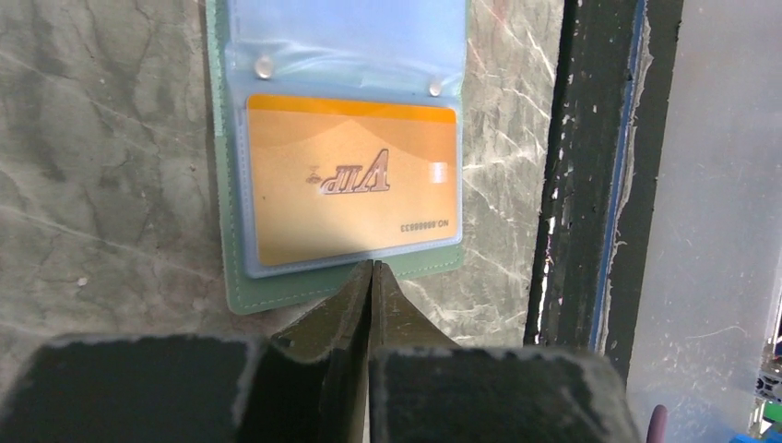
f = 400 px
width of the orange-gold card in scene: 56 millimeters
